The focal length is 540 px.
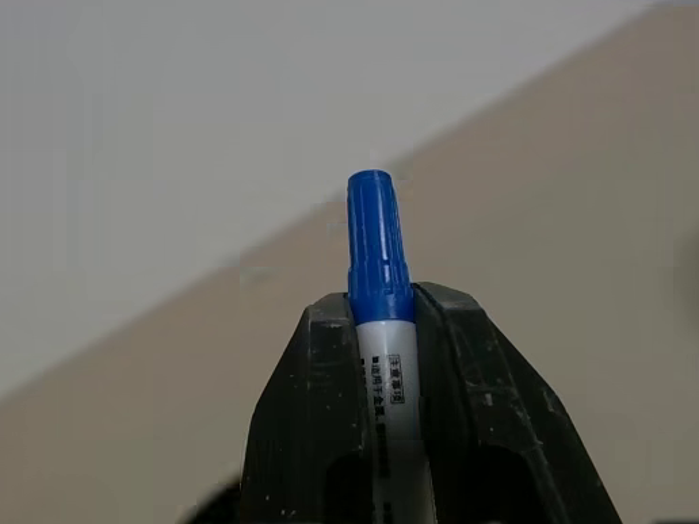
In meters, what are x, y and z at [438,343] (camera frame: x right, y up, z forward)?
(0.013, -0.012, 0.078)

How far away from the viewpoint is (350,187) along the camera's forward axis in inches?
4.59

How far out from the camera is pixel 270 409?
68 millimetres

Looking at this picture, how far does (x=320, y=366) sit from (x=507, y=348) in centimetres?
2.6

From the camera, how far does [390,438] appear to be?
82 mm

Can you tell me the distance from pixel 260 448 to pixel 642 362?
0.284m

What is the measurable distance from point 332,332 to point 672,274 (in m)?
0.322

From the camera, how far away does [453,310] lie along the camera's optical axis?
0.081 metres

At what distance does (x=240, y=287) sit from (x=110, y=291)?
116 mm

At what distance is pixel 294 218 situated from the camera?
1.731 feet

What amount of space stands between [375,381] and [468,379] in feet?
0.067

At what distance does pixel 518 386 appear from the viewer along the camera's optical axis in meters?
0.069

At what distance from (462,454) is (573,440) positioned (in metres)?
0.013

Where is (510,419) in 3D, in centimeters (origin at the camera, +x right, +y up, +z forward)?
(1.9, -1.9, 6.5)

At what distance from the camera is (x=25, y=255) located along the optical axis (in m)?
0.432

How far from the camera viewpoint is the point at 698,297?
1.022ft

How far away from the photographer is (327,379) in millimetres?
68

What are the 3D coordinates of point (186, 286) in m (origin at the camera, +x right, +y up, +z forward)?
(-0.155, -0.023, 0.503)
